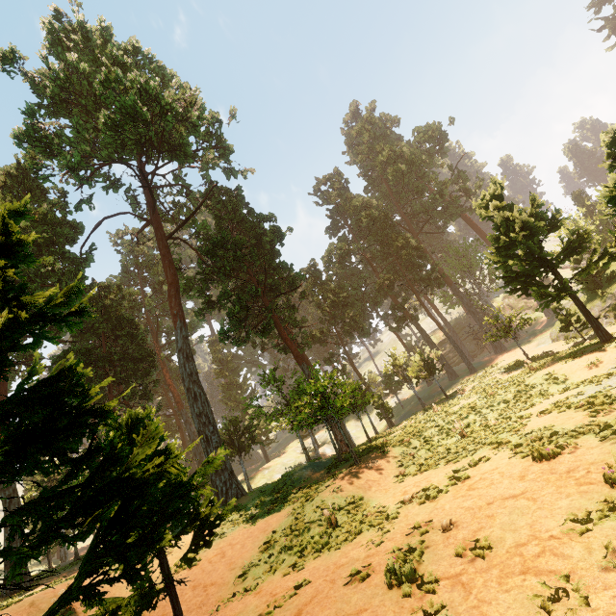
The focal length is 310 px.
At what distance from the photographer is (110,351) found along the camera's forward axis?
2967cm

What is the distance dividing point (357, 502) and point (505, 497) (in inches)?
251

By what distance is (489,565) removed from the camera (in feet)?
19.1

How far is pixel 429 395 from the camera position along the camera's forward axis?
127 ft

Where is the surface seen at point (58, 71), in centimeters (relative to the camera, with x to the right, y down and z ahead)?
(-1997, -1889, 2462)

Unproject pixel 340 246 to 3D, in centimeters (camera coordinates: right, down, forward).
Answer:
(445, -843, 4250)

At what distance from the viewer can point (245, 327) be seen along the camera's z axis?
24203 millimetres

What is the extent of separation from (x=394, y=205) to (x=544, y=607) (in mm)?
49232

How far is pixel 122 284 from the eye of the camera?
153 feet

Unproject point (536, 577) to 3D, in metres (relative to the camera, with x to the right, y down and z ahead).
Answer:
(3.75, 4.41, 5.05)

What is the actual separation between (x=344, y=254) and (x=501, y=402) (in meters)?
30.3

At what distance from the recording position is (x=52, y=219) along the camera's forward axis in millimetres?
27688

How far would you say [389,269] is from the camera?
4238 centimetres

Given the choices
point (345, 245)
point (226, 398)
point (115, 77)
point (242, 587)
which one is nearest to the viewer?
point (242, 587)

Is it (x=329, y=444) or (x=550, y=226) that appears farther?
(x=329, y=444)

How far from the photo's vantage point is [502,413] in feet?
51.4

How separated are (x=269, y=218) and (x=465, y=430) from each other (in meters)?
23.8

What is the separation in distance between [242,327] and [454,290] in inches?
1237

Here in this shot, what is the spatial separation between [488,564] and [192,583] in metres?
11.2

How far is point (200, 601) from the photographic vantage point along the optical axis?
1045 centimetres

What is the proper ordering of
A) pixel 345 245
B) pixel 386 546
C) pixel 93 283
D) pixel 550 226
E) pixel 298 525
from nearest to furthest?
pixel 386 546 < pixel 298 525 < pixel 550 226 < pixel 93 283 < pixel 345 245

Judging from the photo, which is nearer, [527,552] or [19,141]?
[527,552]

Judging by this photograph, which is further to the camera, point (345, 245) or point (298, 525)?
point (345, 245)
